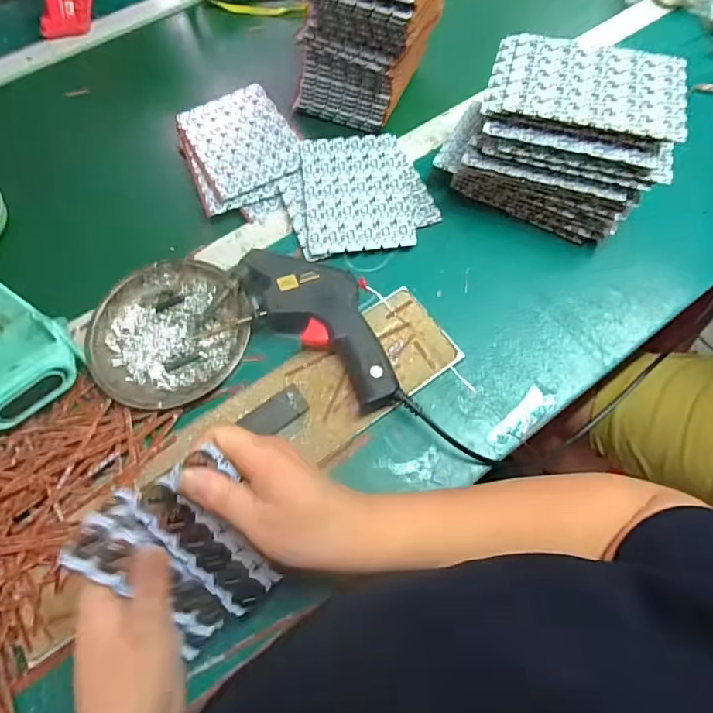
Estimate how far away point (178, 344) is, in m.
0.438
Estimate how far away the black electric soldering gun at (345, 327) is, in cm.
44.9
